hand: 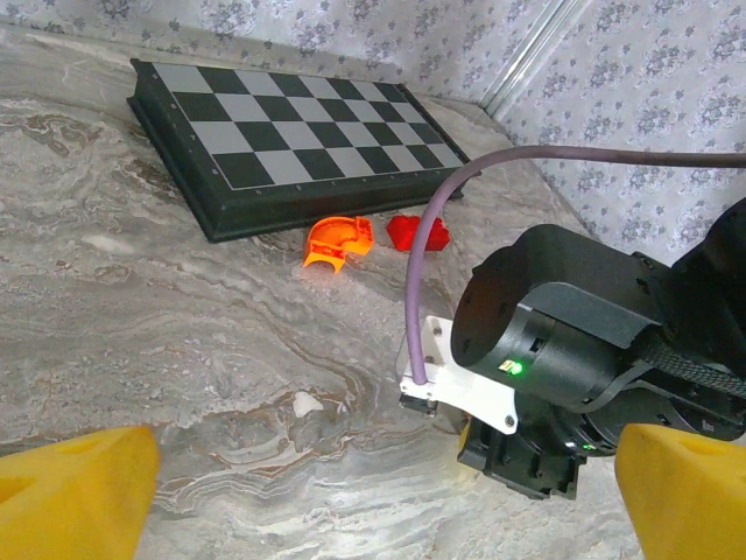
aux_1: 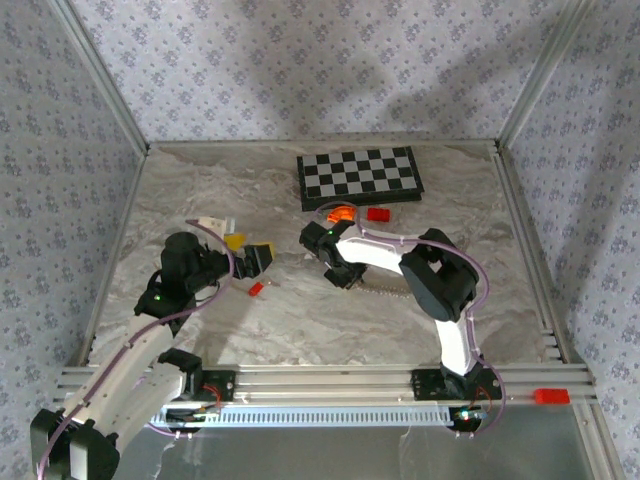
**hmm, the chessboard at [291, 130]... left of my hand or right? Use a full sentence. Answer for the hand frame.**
The lateral correction needed for the chessboard at [291, 130] is to the left.

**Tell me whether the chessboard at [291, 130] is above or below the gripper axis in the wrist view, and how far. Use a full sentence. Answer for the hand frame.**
The gripper-frame vertical offset from the gripper line to the chessboard at [291, 130] comes out to 0.013 metres up.

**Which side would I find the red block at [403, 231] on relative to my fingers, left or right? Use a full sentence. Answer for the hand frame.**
Horizontally, the red block at [403, 231] is offset from the gripper to the right.

